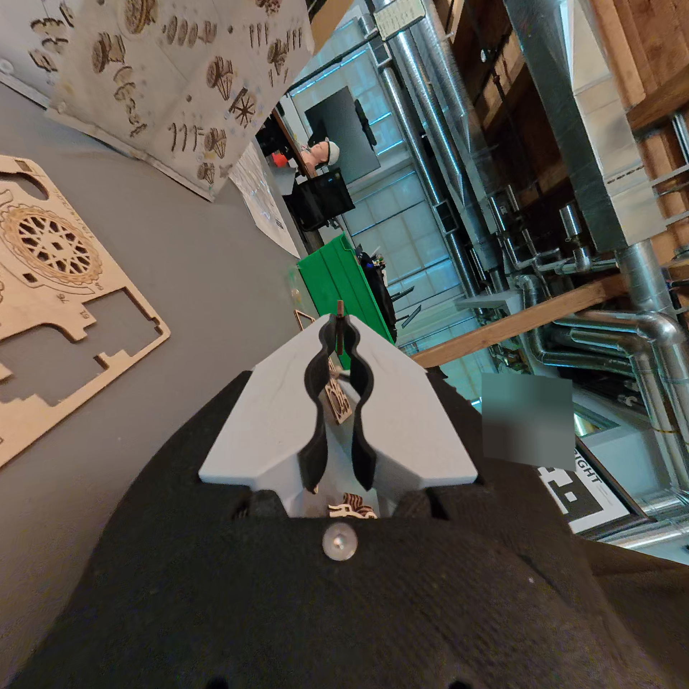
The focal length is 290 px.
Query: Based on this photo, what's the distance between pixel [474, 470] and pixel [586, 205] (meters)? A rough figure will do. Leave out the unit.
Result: 3.1
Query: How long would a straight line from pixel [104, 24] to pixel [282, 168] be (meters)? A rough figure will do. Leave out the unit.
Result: 3.4
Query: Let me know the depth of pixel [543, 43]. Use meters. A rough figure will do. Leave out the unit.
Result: 2.1
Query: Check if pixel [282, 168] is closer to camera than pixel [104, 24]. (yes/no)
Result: no
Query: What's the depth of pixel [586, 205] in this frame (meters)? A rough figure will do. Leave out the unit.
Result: 2.3
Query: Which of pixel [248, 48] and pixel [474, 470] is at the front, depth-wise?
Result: pixel [474, 470]
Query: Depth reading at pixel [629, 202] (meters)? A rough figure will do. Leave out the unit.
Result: 2.1
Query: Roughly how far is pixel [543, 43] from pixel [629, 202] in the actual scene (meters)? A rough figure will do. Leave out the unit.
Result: 1.3
